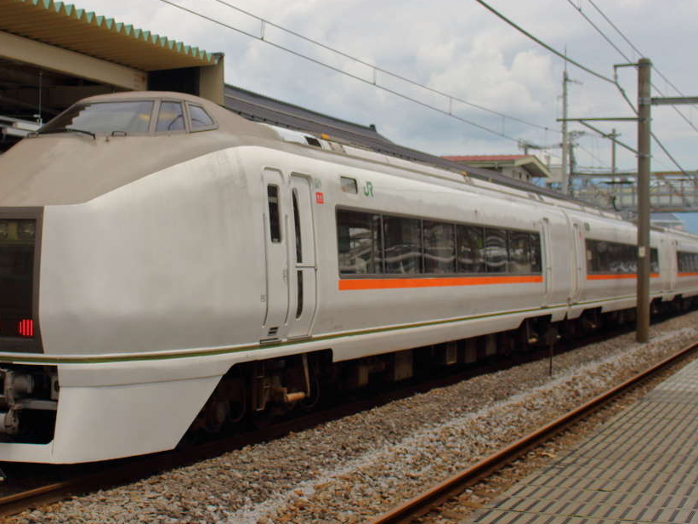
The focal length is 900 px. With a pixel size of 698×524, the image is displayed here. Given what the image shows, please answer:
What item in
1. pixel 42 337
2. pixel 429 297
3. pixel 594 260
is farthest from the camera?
pixel 594 260

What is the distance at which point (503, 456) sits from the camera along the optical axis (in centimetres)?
844

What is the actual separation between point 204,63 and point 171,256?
829 centimetres

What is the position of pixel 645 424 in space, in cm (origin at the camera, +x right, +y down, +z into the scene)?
(338, 186, 1064)

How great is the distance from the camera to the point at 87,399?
669cm

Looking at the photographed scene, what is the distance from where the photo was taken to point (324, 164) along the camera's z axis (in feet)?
31.5

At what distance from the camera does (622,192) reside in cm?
5950

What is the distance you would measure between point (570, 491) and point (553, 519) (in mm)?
941

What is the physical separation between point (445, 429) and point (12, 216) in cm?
505

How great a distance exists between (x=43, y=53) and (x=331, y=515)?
9.07 meters

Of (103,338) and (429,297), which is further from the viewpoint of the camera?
(429,297)

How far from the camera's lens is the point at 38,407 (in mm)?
6790

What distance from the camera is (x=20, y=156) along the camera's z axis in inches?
299

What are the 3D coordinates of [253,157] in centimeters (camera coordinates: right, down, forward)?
(-87, -95, 821)

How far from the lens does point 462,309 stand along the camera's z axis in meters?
13.0

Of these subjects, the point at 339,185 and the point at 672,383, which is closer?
the point at 339,185

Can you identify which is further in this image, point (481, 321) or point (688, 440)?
point (481, 321)

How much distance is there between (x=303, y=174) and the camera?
9.01 m

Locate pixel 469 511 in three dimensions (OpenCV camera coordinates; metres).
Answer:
(0.90, 1.87, 6.89)

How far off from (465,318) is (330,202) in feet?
14.2

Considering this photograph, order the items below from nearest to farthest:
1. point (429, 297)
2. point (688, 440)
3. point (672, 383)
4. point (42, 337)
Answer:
1. point (42, 337)
2. point (688, 440)
3. point (429, 297)
4. point (672, 383)

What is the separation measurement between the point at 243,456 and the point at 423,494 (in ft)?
6.01

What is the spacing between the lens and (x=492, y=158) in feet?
171
